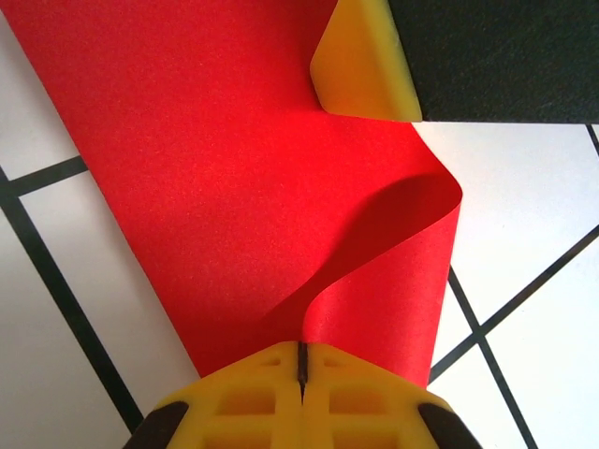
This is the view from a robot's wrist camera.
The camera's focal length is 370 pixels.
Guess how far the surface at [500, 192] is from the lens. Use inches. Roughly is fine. 5in
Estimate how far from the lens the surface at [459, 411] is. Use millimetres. 119mm
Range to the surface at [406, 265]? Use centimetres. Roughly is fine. 11cm
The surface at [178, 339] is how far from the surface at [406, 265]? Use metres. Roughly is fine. 0.07m
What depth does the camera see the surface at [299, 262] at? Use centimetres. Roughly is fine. 10cm
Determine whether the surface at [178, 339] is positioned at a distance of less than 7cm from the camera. no
